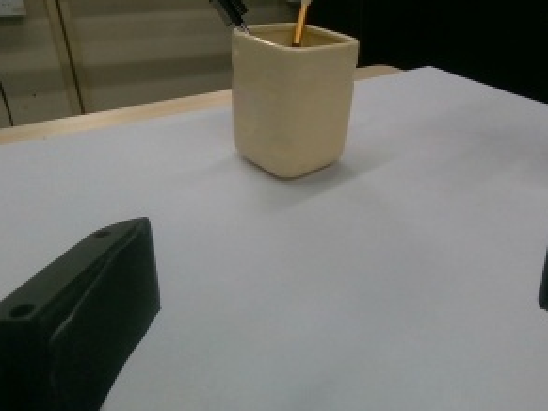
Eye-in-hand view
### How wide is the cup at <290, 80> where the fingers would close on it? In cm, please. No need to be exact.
That'd be about 10cm.

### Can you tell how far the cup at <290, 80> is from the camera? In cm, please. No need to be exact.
29cm or so.

